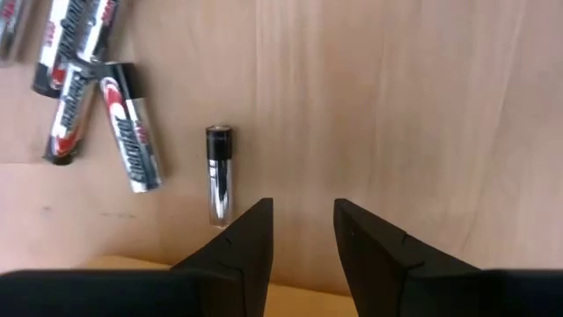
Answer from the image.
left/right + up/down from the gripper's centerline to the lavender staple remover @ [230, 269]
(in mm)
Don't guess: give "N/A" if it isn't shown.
N/A
